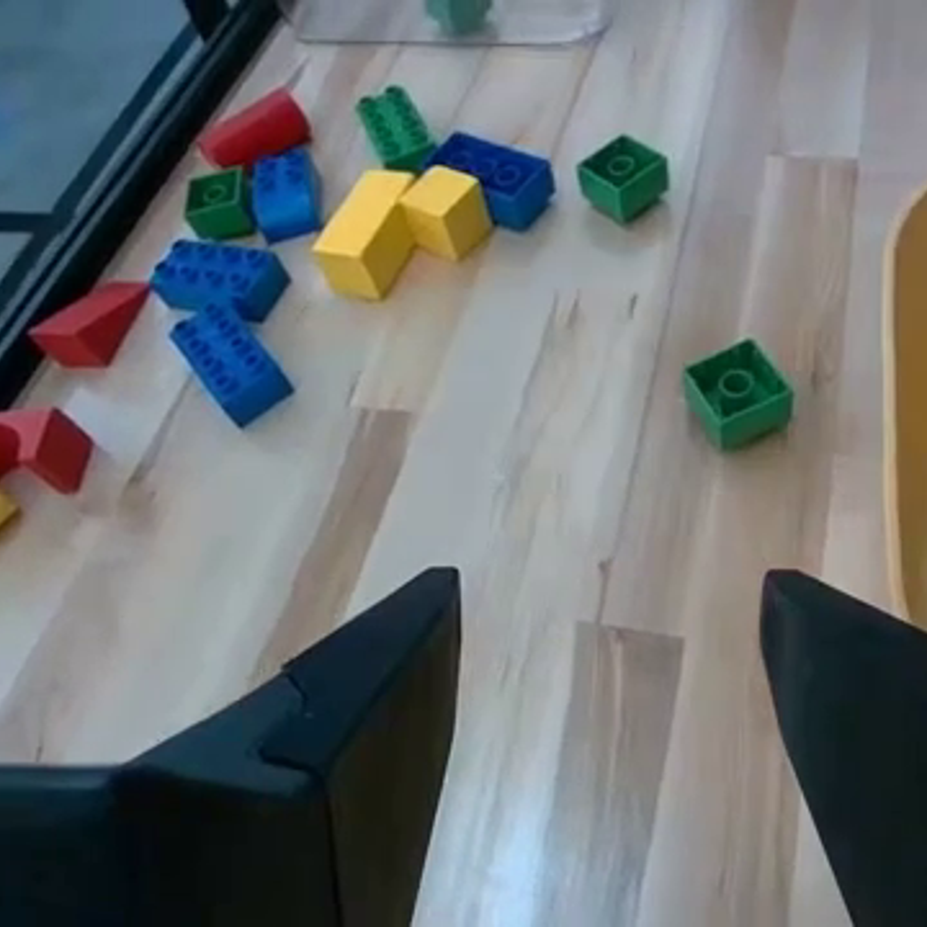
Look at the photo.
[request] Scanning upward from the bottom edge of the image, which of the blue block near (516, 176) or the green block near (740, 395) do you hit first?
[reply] The green block
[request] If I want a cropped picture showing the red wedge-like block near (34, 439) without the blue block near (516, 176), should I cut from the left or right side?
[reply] Right
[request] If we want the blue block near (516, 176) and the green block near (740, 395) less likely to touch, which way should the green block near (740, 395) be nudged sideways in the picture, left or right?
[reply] Right
